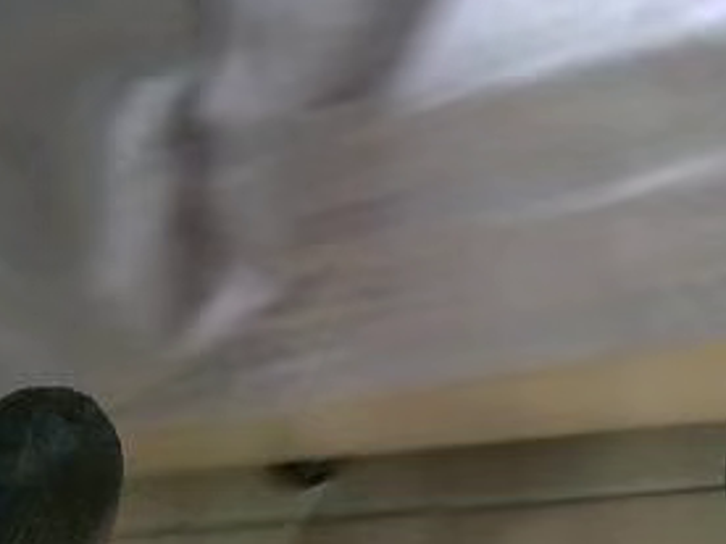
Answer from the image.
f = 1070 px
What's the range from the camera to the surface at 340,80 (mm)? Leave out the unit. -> 328
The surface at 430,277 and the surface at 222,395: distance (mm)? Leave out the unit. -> 100
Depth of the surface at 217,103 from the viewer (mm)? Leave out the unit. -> 324
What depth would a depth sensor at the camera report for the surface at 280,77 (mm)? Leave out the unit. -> 320
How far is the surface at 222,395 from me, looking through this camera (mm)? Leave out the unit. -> 440
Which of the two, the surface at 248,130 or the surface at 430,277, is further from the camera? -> surface at 430,277
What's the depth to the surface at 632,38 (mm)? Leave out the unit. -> 328
